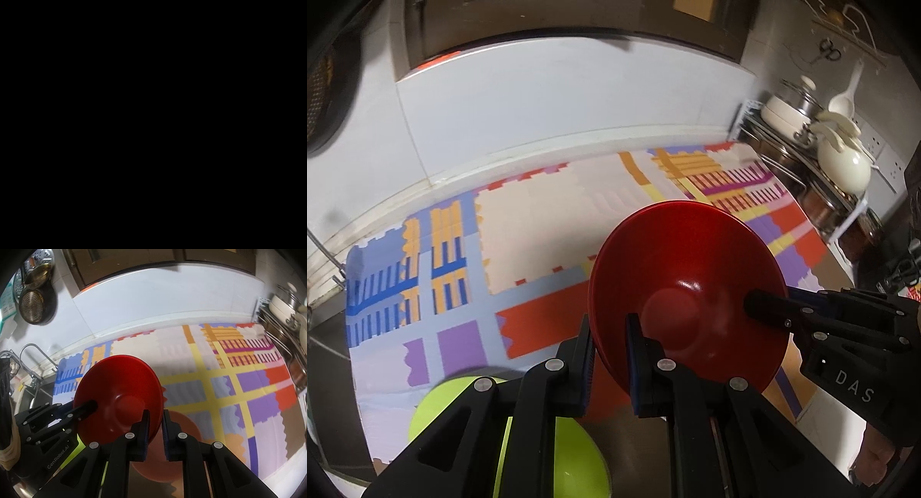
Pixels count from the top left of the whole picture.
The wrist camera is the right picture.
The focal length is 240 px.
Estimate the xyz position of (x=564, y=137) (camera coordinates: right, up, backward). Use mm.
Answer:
(-80, 211, -358)

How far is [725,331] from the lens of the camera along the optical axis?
0.133 metres

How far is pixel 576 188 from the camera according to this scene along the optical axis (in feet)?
1.174

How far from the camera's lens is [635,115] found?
382 millimetres

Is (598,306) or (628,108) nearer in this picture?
(598,306)

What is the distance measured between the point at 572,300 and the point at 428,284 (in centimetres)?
20.1

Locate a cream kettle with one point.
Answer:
(841, 165)

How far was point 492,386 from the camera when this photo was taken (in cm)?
6.3

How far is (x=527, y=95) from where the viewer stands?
0.266m

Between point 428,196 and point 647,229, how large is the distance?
367 millimetres

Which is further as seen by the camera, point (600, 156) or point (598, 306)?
point (600, 156)

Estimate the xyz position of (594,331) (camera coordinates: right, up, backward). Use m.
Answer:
(-0.007, -0.029, -0.092)

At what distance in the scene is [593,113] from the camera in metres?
0.346

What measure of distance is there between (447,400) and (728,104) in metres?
0.744

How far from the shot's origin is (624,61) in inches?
10.91

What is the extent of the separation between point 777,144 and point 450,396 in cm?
71.2

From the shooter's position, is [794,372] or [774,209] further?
[774,209]

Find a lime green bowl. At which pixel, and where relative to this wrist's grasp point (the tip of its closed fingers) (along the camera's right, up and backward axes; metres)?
(576, 449), offset (-0.030, -0.130, -0.026)

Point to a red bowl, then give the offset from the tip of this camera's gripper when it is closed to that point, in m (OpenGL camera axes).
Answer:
(691, 284), offset (0.054, 0.019, -0.022)

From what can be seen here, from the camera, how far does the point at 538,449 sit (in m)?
0.041
